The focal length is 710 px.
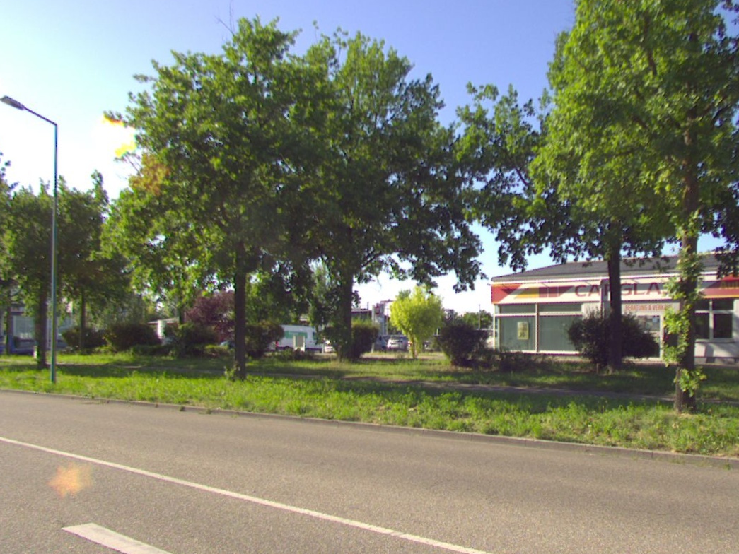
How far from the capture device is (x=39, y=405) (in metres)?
18.5

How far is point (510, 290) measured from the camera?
119ft

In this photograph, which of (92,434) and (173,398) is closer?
(92,434)

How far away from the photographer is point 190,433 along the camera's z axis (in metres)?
12.3

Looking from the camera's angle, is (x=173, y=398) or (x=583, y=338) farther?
(x=583, y=338)

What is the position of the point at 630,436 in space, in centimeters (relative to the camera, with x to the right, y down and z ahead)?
(394, 233, 1031)

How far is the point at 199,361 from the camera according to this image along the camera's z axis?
123 ft

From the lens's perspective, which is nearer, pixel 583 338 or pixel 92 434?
pixel 92 434

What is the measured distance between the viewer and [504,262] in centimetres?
2199

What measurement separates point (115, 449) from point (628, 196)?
34.3 ft

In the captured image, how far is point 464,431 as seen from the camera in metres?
11.8

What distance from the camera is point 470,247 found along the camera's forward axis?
28945 millimetres

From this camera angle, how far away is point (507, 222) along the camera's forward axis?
20342 mm

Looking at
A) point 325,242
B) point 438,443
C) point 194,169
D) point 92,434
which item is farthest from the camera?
point 325,242

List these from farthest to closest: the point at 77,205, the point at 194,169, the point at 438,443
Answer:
the point at 77,205, the point at 194,169, the point at 438,443

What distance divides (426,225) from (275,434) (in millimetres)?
14311

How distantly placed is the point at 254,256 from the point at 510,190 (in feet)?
30.3

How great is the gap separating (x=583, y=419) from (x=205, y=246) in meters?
14.8

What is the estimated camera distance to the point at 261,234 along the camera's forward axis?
16.9 meters

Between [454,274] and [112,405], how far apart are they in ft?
52.6

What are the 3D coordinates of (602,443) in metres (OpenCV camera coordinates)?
(3.48, 2.42, 10.24)

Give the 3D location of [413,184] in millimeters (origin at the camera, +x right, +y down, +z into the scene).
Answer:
(1631, -3262, 25875)

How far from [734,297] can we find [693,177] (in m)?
20.1
